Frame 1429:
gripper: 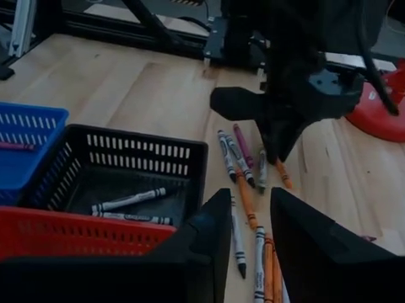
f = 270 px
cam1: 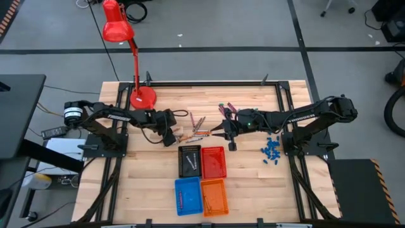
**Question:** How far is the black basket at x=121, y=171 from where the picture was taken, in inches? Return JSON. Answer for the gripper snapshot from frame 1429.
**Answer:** {"estimate_in": 13.1}

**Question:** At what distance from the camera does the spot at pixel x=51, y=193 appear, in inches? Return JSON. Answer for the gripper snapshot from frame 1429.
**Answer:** {"estimate_in": 10.9}

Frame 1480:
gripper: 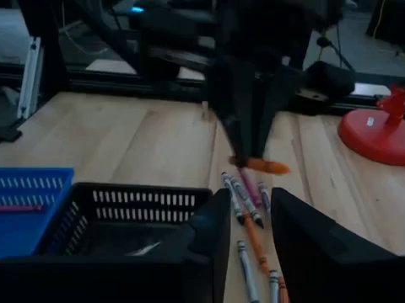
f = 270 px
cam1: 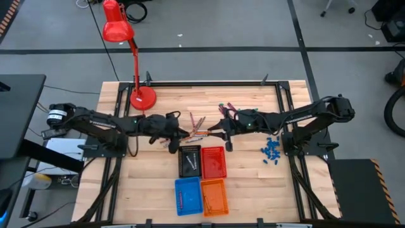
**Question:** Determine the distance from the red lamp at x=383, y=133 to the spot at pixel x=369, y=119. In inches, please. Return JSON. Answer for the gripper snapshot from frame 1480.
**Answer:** {"estimate_in": 1.7}

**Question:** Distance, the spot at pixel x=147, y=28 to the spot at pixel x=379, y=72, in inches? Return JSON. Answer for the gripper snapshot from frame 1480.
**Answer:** {"estimate_in": 132.2}

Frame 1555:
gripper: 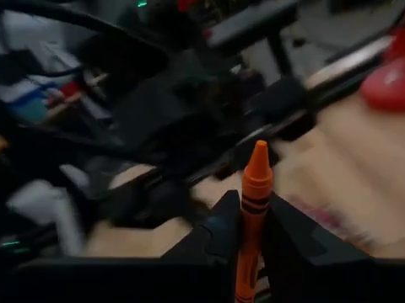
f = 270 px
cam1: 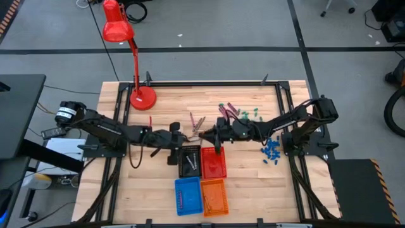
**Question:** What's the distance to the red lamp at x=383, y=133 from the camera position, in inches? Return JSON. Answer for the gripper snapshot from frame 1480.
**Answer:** {"estimate_in": 18.1}

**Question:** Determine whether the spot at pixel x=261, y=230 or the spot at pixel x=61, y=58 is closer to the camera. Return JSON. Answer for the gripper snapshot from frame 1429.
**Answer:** {"estimate": "spot at pixel x=261, y=230"}

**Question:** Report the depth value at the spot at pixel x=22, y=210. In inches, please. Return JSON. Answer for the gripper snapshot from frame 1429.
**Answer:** {"estimate_in": 9.0}

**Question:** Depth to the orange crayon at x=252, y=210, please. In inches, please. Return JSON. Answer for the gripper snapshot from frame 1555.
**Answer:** {"estimate_in": 3.3}

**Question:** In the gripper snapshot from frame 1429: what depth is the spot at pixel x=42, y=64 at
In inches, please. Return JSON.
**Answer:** {"estimate_in": 18.8}

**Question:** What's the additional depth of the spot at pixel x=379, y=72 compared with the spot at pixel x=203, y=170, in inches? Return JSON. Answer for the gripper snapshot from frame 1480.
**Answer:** {"estimate_in": 94.4}

